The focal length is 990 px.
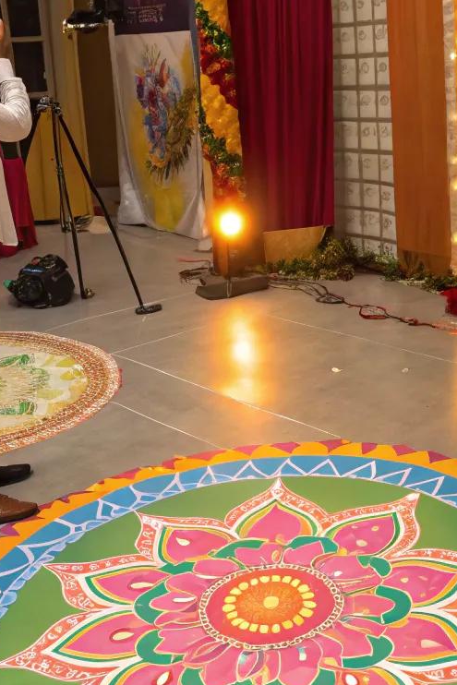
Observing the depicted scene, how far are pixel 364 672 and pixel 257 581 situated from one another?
0.51 m

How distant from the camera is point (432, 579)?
2782 mm

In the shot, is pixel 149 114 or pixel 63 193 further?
pixel 149 114

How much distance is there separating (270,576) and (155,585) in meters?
0.33

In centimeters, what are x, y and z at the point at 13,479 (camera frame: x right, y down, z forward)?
(-76, 49, 363)

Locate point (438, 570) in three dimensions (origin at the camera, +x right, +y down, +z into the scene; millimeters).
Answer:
(601, 648, 2824)

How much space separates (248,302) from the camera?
18.5ft

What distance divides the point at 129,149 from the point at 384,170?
2684mm

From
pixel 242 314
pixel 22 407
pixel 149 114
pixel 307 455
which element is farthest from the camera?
pixel 149 114

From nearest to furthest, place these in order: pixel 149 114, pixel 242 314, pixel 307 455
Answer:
pixel 307 455 < pixel 242 314 < pixel 149 114

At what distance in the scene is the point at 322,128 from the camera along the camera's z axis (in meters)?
5.81

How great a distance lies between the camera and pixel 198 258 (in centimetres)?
681

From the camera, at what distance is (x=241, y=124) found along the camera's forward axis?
619 cm

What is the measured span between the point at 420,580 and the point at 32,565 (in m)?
1.15

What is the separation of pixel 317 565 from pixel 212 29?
4.00 meters

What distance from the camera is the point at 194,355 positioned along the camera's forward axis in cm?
478

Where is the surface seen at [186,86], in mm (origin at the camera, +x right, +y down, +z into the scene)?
(-293, -1819, 6988)

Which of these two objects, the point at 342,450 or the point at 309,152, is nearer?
the point at 342,450

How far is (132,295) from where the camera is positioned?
600 centimetres

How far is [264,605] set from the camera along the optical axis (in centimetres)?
273

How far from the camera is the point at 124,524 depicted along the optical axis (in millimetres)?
3236

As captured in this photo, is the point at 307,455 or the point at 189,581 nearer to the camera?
the point at 189,581

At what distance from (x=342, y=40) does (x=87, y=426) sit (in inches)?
122
